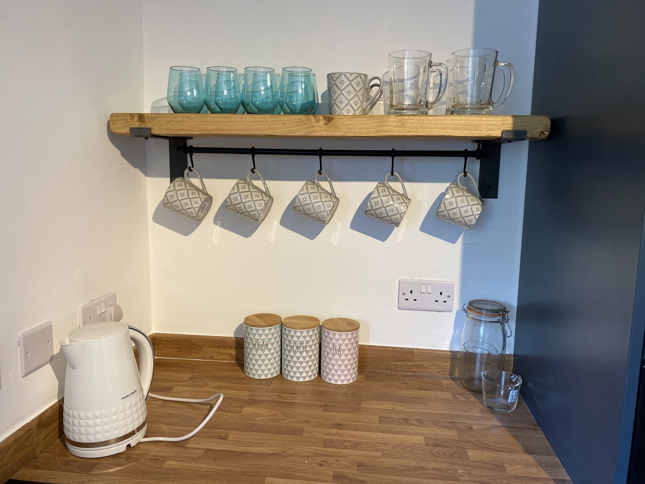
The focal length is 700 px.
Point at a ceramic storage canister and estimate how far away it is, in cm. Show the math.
Position in the image: (262, 345)
Opposite edges: (260, 379), (263, 312)
Apparent span = √((263 − 260)² + (379 − 312)²) = 67 px
Physical span ≈ 15.0 cm
Depth = focal length × physical span / apparent span = 700 × 15.0 / 67 = 156.7 cm
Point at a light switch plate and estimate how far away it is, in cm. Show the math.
Position in the image: (35, 348)
Opposite edges: (24, 375), (48, 320)
Apparent span = √((48 − 24)² + (375 − 320)²) = 60 px
Physical span ≈ 10.8 cm
Depth = focal length × physical span / apparent span = 700 × 10.8 / 60 = 126.0 cm
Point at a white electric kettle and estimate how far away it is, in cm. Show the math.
Position in the image: (106, 388)
Opposite edges: (99, 456), (112, 322)
Apparent span = √((112 − 99)² + (456 − 322)²) = 135 px
Physical span ≈ 24.3 cm
Depth = focal length × physical span / apparent span = 700 × 24.3 / 135 = 126.0 cm
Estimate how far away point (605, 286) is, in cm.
116.3
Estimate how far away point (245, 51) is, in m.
1.570
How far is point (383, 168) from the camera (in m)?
1.580
